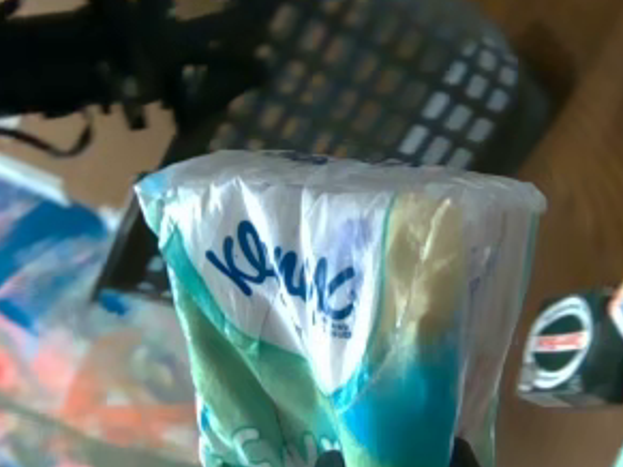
Question: For this image, determine the depth of the packet at (360, 328).
Answer: 3.2 in

Question: How far from the camera would you say the surface at (225, 82) is?
Answer: 19.6 in

Question: What's the camera-distance offset of the surface at (48, 420) beyond the surface at (380, 435)?
Answer: 45.1 in

